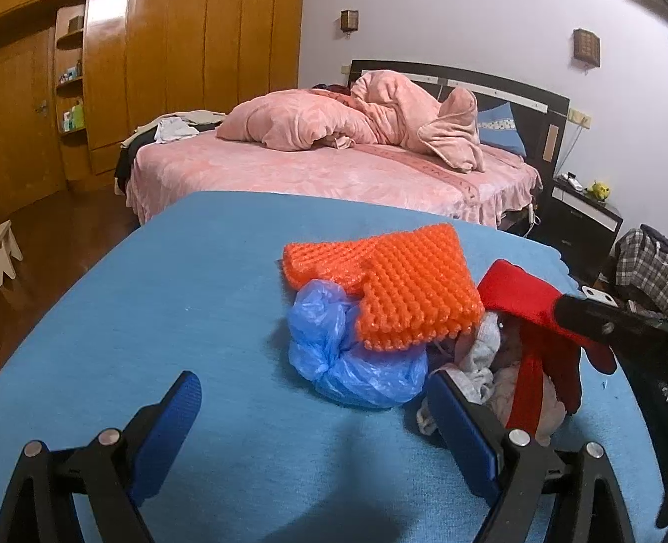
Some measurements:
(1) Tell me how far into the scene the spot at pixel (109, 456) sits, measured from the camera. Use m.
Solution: ~0.051 meters
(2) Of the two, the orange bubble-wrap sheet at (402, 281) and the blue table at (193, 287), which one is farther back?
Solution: the blue table
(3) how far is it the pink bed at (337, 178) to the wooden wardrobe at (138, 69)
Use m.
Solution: ~2.592 meters
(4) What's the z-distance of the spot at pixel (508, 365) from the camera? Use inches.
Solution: ~5.9 inches
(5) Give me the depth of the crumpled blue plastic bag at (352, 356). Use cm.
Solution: ~15.9 centimeters
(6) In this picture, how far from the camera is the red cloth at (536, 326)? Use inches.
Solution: ~5.7 inches
